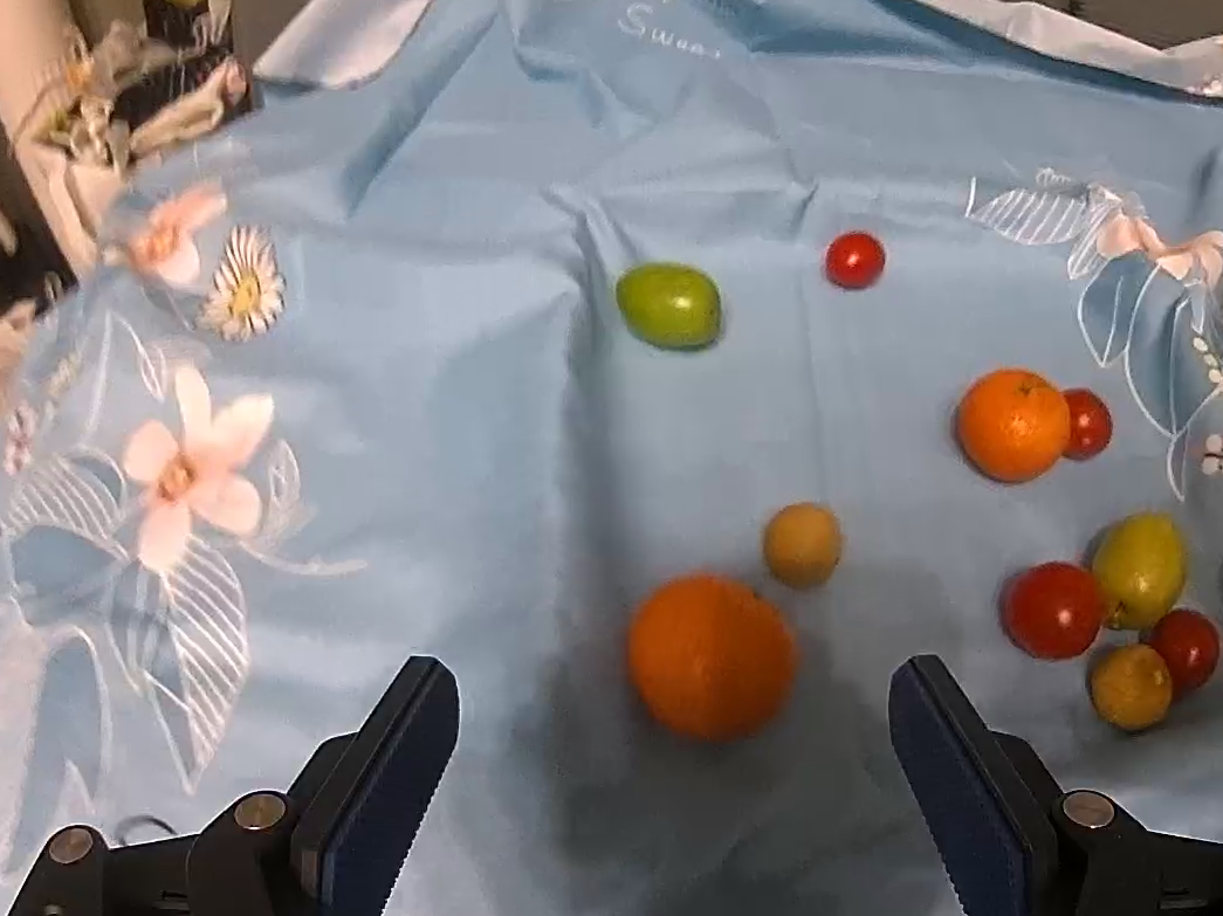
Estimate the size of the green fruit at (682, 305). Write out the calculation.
Physical size ≈ 4.0 cm
Edges: (618, 305), (720, 305)
Apparent size = 720 - 618 = 102 px
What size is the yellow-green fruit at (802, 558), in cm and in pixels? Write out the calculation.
Physical size ≈ 2.6 cm
Edges: (802, 503), (802, 589)
Apparent size = 589 - 503 = 86 px
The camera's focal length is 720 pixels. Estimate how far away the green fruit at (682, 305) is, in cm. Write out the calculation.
Distance = focal length * physical size / apparent size = 720 * 4.0 / 102 = 28.2 cm
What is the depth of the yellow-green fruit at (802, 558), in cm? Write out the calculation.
Distance = focal length * physical size / apparent size = 720 * 2.6 / 86 = 21.8 cm
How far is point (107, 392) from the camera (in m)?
0.251
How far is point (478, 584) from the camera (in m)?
0.214
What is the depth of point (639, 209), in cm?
31.3
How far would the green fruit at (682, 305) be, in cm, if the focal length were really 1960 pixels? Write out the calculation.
Distance = focal length * physical size / apparent size = 1960 * 4.0 / 102 = 76.9 cm
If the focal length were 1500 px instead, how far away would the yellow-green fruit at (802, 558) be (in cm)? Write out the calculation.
Distance = focal length * physical size / apparent size = 1500 * 2.6 / 86 = 45.3 cm
